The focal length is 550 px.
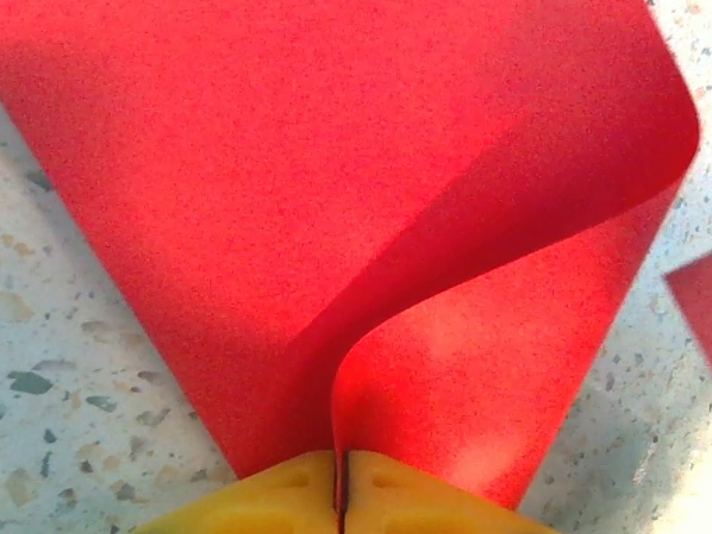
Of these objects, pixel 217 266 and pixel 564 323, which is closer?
pixel 217 266

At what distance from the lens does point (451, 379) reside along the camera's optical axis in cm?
9.9

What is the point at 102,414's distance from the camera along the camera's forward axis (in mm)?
73

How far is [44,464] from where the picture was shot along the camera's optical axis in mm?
71

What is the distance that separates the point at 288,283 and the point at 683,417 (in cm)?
11.8

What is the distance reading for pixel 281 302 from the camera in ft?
0.266

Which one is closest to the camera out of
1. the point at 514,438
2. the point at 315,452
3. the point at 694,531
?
the point at 315,452

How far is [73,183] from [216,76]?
23 millimetres

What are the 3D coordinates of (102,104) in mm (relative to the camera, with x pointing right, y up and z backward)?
(-31, 20, -65)

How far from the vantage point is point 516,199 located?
0.099m

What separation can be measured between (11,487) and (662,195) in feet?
0.418

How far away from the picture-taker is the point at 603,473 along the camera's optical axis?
0.130 m

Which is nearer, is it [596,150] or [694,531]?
[596,150]

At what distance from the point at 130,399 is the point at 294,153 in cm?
4.2

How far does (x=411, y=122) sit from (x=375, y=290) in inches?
1.07

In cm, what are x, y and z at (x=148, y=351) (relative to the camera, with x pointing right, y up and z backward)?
(-2.9, -1.2, -7.5)

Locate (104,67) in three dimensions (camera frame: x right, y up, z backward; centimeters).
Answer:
(-3.0, 2.4, -6.4)

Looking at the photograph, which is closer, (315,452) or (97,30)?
(97,30)

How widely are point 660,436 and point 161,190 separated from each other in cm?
13.4

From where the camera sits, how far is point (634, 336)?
4.92 inches

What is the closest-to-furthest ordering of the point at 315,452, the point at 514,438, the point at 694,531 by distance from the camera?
the point at 315,452 < the point at 514,438 < the point at 694,531

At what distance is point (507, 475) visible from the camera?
4.33 inches

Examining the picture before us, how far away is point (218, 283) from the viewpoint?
76mm
